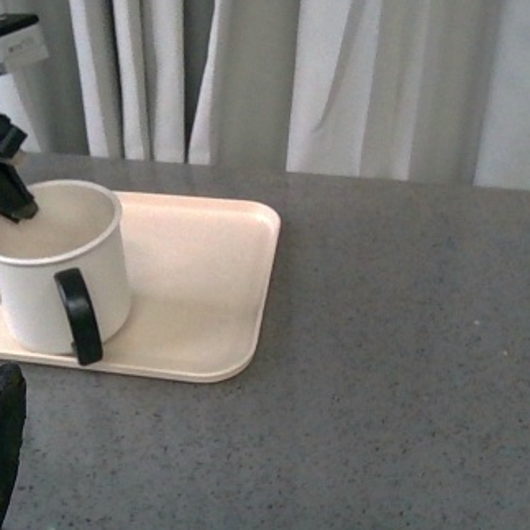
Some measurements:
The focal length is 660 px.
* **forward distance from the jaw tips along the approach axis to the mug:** 0.264 m.
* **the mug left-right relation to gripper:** Left.
